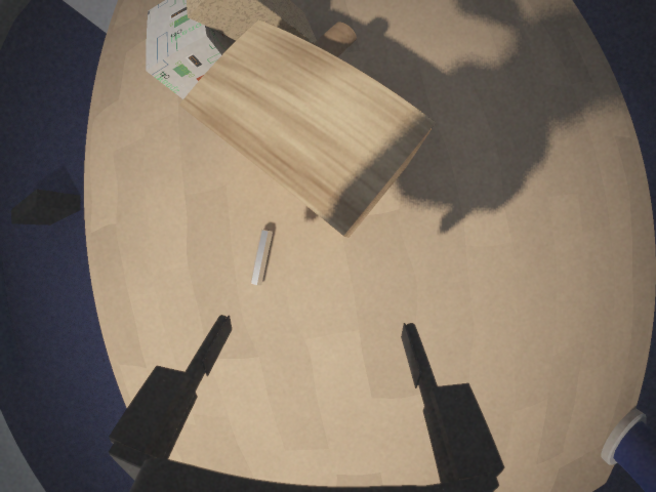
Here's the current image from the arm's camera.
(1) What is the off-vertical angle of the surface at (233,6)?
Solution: 0°
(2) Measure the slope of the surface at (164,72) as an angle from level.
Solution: 90°
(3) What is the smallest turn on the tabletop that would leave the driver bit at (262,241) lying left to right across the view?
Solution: 77°
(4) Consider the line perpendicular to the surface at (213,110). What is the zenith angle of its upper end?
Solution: 0°
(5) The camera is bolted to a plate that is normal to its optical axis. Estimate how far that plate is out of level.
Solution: 6°
